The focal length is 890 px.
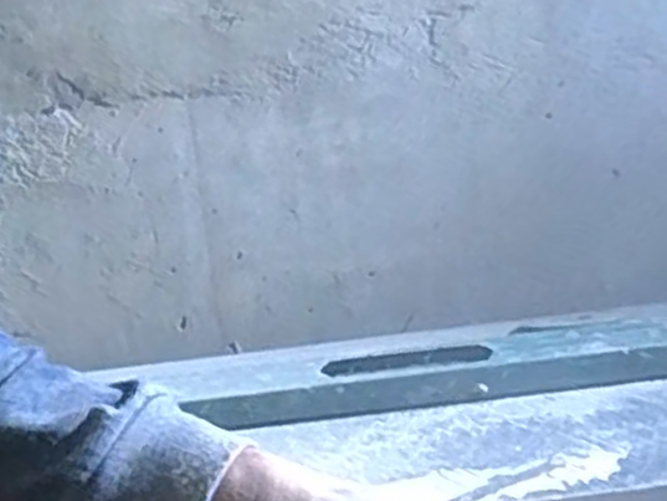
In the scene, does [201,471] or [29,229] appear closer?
[201,471]

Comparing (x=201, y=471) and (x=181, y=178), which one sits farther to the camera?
(x=181, y=178)

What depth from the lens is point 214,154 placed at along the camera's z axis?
759 millimetres

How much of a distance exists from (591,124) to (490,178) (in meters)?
0.10

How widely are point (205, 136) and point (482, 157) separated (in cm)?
24.4

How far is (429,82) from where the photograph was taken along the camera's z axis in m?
0.78

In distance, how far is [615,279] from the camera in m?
0.79

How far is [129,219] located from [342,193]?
0.603ft

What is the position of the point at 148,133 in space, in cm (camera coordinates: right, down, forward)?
(-15.7, -9.9, 74.9)

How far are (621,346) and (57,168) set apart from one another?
46.7 centimetres

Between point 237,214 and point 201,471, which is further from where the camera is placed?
point 237,214

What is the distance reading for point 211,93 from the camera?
751 millimetres

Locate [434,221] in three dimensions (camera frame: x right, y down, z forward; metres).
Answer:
(0.088, -0.026, 0.783)

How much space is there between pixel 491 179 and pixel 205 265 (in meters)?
0.26

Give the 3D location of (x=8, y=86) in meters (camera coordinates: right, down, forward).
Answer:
(-0.269, -0.135, 0.725)

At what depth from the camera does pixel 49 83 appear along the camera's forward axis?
730 millimetres

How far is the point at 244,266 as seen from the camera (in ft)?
2.53

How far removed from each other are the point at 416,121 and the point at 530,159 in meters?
0.11

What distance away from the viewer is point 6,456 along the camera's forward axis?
0.31m

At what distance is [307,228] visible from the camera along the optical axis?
776 mm

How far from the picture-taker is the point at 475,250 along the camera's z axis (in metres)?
0.79
